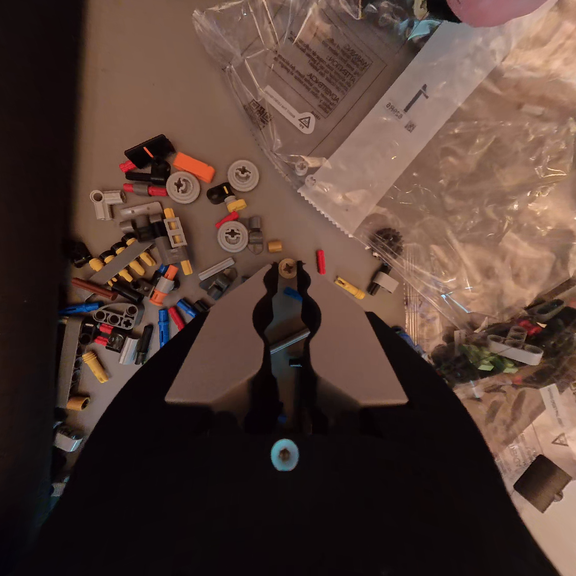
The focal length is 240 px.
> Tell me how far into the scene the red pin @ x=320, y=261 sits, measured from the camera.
roughly 155 millimetres
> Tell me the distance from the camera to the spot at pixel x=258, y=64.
roughly 146 millimetres
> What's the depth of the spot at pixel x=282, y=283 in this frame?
roughly 156 millimetres
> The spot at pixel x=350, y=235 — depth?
roughly 151 millimetres
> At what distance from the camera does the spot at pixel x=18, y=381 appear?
roughly 127 millimetres
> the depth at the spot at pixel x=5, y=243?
roughly 121 millimetres
